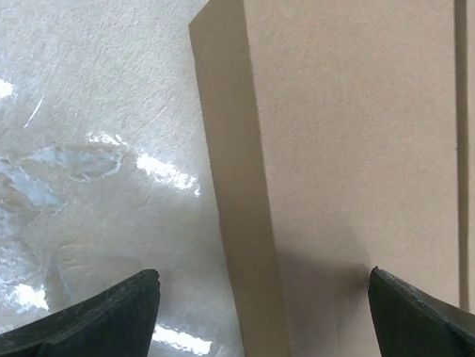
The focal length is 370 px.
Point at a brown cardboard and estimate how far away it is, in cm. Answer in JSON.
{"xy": [328, 96], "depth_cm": 13.1}
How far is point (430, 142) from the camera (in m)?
0.154
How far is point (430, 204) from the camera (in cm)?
15.9
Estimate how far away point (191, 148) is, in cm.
16.5
